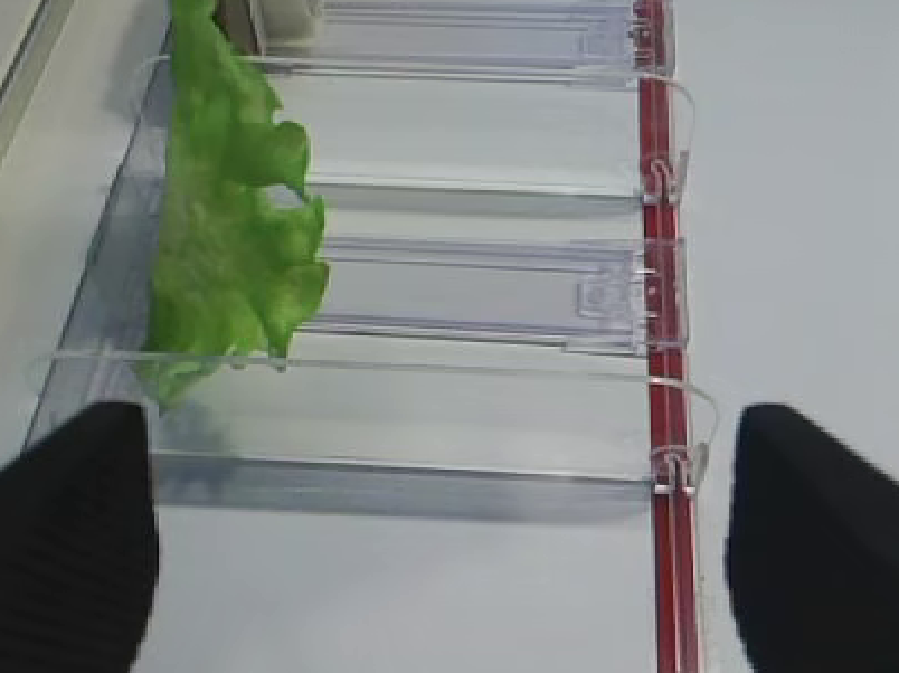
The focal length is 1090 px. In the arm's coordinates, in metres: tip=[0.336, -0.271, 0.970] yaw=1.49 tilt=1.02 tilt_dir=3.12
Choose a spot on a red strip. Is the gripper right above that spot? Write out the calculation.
Red strip: pixel (669, 403)
Where the gripper would land: below the picture
Gap right in the picture ≈ 0.051 m
Gap up in the picture ≈ 0.105 m
Picture right, in the arm's axes = (cos(yaw), sin(yaw)) = (cos(1.49), sin(1.49)) = (0.081, 0.997)
Picture up, in the arm's axes = (-sin(yaw), cos(yaw)) = (-0.997, 0.081)
Move = gap right × picture right + gap up × picture up = 0.051 × (0.081, 0.997) + 0.105 × (-0.997, 0.081) = (-0.101, 0.059) m
Goal = tip + move = (0.336, -0.271) + (-0.101, 0.059) = (0.235, -0.212) m
Length of the move = √((-0.101)² + 0.059²) = 0.117 m
Lined up (within 0.02 m)? 0.117 ≥ 0.02, so no
